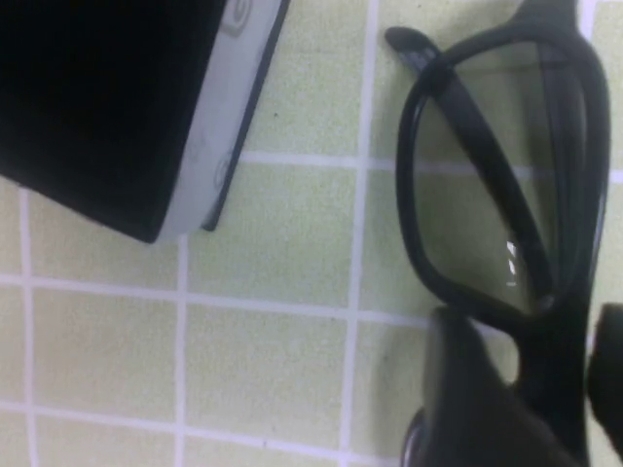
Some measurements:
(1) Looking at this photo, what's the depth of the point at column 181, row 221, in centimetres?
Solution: 13.4
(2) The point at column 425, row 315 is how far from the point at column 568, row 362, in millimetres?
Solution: 35
